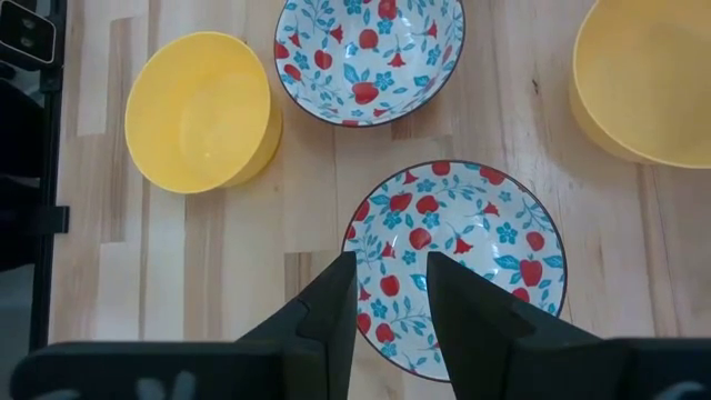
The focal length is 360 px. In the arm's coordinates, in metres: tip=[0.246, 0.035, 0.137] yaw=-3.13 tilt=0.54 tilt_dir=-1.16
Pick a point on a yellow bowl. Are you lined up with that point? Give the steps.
Yellow bowl: at (203, 115)
Where the gripper would land: (421, 256)
Offset right in the image: about -0.179 m
Offset up in the image: about 0.117 m
Image right, in the arm's axes = (cos(yaw), sin(yaw)) = (cos(-3.13), sin(-3.13)) = (-1.000, -0.012)
Image up, in the arm's axes = (-sin(yaw), cos(yaw)) = (0.012, -1.000)
Move = offset right * image right + offset up * image up = -0.179 * (-1.000, -0.012) + 0.117 * (0.012, -1.000) = (0.180, -0.115) m
Goal = tip + move = (0.246, 0.035) + (0.180, -0.115) = (0.426, -0.080) m
Length of the move = sqrt(0.180^2 + (-0.115)^2) = 0.214 m
Lined up (within 0.02 m)? 0.214 >= 0.02, so no
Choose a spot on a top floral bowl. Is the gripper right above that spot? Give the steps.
Top floral bowl: at (367, 51)
Where the gripper would land: (421, 256)
Offset right in the image: about -0.036 m
Offset up in the image: about 0.151 m
Image right, in the arm's axes = (cos(yaw), sin(yaw)) = (cos(-3.13), sin(-3.13)) = (-1.000, -0.012)
Image up, in the arm's axes = (-sin(yaw), cos(yaw)) = (0.012, -1.000)
Move = offset right * image right + offset up * image up = -0.036 * (-1.000, -0.012) + 0.151 * (0.012, -1.000) = (0.038, -0.151) m
Goal = tip + move = (0.246, 0.035) + (0.038, -0.151) = (0.284, -0.116) m
Length of the move = sqrt(0.038^2 + (-0.151)^2) = 0.156 m
Lined up (within 0.02 m)? 0.156 >= 0.02, so no
